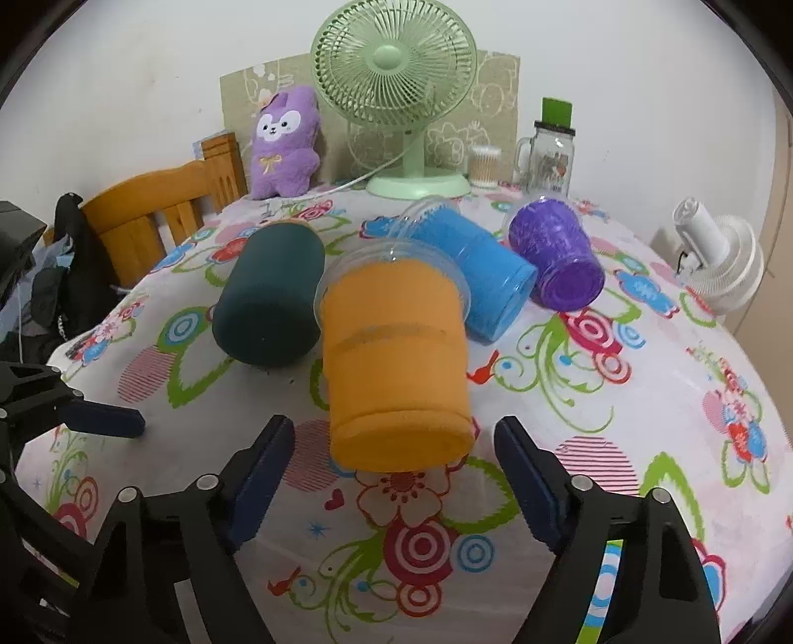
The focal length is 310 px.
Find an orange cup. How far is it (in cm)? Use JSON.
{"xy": [397, 367], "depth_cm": 10.0}
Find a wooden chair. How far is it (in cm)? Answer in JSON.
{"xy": [158, 204], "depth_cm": 52.0}
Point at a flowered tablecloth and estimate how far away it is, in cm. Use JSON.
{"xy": [645, 406], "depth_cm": 13.9}
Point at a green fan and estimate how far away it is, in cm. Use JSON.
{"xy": [397, 89], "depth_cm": 28.6}
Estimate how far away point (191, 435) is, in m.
0.139
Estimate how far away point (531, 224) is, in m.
0.207
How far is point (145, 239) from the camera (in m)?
0.588
